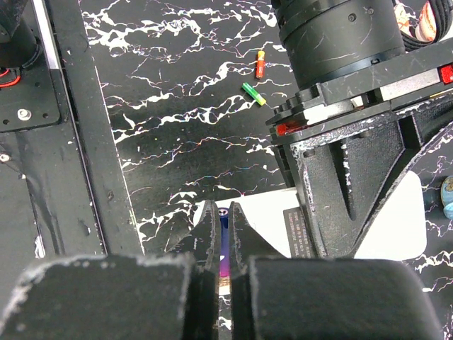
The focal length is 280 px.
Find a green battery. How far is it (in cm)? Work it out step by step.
Position in the image: (248, 88)
Endpoints: (243, 83), (264, 103)
Size in pixels = √((264 − 243)² + (103 − 83)²) = 29 px
Real size ≈ 4.4 cm
Distance from the camera = focal length × real size / size in pixels = 280 × 4.4 / 29 = 42.5 cm
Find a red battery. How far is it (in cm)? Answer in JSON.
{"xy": [260, 64], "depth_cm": 43.3}
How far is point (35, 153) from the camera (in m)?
0.324
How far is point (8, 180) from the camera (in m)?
0.311
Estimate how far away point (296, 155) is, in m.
0.130
